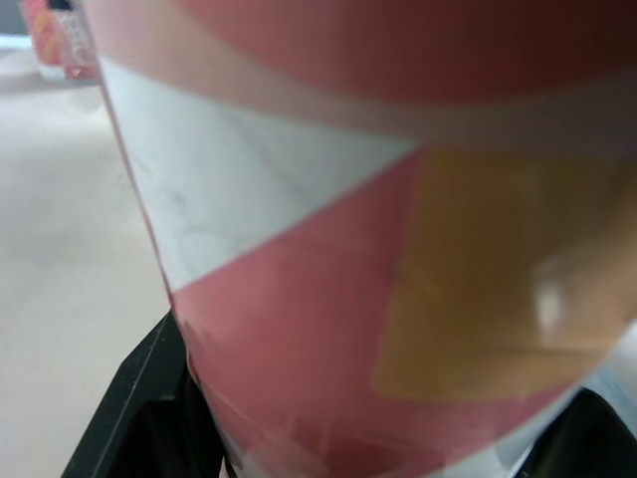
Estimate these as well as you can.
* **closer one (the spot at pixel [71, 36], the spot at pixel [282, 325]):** The spot at pixel [282, 325]
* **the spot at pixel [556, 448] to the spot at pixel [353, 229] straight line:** 2.1 inches
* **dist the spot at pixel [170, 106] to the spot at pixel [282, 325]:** 1.5 inches
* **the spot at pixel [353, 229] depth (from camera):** 2.0 inches
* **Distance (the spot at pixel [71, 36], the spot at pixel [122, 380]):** 15.5 inches
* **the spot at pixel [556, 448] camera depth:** 2.6 inches
